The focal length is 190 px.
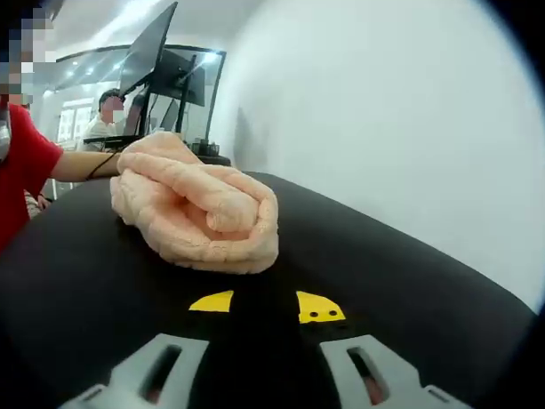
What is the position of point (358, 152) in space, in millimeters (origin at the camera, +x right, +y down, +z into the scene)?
(238, -144, 465)

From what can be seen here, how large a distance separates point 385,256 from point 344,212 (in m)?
0.200

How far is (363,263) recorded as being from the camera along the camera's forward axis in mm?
197

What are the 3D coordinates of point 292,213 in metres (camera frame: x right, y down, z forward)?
(0.038, 0.017, 0.343)

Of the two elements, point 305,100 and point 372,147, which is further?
point 305,100

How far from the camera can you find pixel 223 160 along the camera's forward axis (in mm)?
1378

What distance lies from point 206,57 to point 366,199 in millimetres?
2745

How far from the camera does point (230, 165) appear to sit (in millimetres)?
1416

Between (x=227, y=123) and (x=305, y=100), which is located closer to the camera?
(x=305, y=100)

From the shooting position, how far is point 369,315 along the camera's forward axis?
115 mm

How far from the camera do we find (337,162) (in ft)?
1.762

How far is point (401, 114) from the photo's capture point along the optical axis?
33.5cm

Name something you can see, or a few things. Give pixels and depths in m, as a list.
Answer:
- towel [198, 216]: 0.120 m
- table [412, 296]: 0.135 m

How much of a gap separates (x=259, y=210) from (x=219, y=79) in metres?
2.674

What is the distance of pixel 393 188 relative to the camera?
14.95 inches

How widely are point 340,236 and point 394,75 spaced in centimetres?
44.7

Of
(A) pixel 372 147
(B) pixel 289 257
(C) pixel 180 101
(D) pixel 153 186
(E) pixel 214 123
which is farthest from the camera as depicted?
(E) pixel 214 123

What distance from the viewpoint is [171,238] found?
0.349 feet
